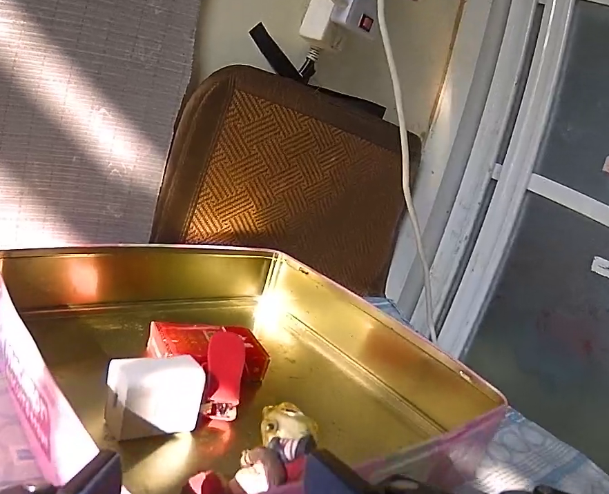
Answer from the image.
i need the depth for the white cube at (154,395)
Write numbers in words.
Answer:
two hundred ninety-seven millimetres
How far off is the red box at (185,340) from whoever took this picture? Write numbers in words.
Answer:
three hundred ninety-six millimetres
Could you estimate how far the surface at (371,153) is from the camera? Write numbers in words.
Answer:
six hundred ten millimetres
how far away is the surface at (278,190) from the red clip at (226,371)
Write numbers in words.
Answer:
two hundred forty-four millimetres
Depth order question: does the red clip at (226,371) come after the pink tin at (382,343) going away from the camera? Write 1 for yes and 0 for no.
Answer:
0
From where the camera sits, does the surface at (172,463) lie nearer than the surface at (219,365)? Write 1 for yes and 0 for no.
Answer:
1
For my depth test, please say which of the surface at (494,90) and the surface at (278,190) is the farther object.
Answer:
the surface at (494,90)
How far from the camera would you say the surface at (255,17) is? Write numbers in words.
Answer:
four hundred seventy-eight millimetres
